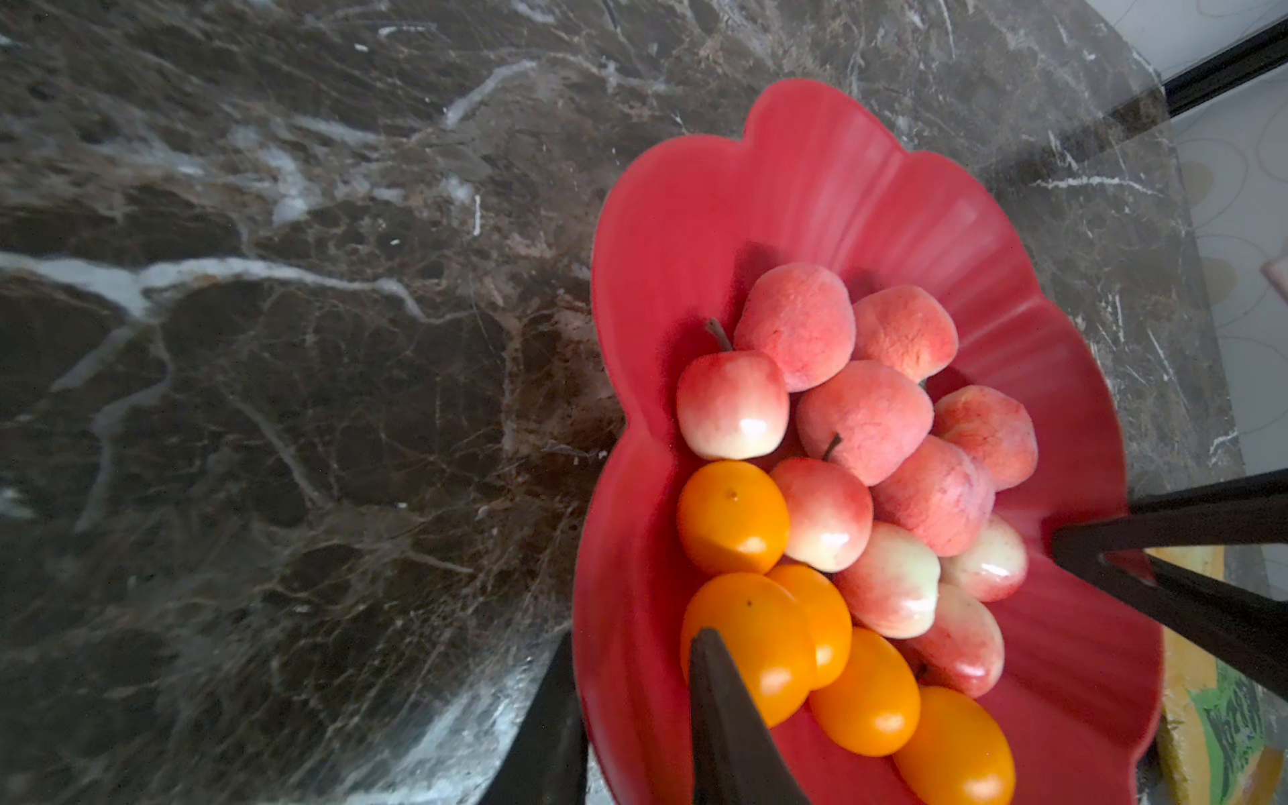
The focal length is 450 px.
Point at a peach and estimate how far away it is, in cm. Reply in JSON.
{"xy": [798, 316], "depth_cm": 14.4}
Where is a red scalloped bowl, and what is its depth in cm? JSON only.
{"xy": [718, 208], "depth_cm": 13.2}
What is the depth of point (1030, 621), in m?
0.19
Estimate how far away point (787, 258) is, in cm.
16.9
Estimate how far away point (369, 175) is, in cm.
12.8
